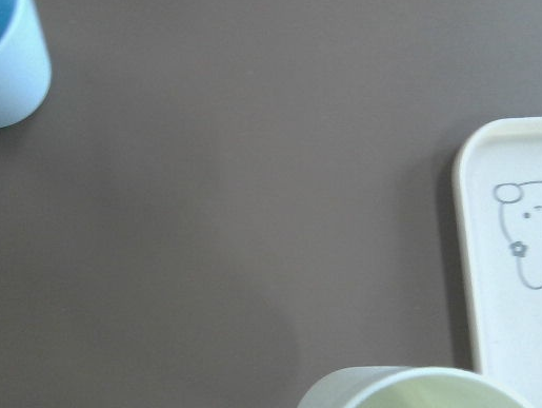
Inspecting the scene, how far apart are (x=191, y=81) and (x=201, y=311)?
0.125 metres

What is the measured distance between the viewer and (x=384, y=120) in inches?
11.30

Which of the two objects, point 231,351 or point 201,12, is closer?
point 231,351

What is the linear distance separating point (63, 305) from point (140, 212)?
60mm

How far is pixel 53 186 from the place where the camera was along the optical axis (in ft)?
0.822

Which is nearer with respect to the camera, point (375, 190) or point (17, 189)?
point (17, 189)

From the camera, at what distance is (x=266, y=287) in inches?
10.25

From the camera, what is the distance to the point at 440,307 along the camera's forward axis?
0.275 meters

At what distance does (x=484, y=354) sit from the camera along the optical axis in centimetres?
26.8

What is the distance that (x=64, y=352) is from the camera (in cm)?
23.9

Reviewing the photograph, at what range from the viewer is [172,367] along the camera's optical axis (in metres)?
0.246

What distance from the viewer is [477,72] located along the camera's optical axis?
302 millimetres

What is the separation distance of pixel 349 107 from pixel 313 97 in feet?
0.073

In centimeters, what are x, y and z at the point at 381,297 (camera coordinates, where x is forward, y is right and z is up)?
(27.0, 6.1, -5.2)

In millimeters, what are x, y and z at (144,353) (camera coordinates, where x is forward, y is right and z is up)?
(245, -64, -76)

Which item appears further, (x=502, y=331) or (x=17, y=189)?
(x=502, y=331)

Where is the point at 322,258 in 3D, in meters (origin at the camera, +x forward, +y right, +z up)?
(0.268, 0.028, -0.030)

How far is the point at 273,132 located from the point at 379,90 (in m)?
0.069

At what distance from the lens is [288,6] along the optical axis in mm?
288

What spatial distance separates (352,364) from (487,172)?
137mm

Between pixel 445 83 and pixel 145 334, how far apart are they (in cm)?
22.4
